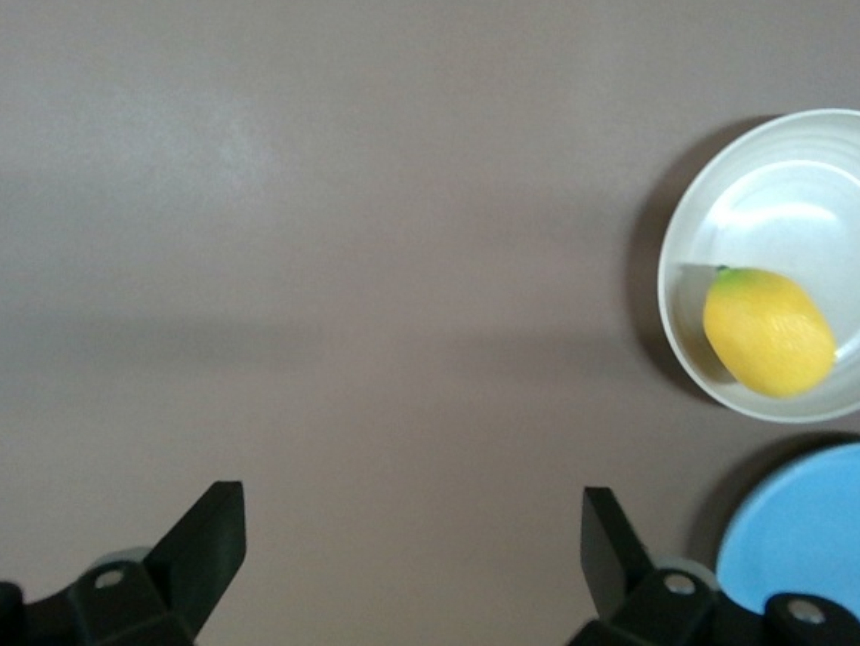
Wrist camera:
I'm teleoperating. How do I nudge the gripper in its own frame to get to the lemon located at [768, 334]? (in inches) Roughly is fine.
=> You'd move 8 in right, 1 in up and 6 in forward.
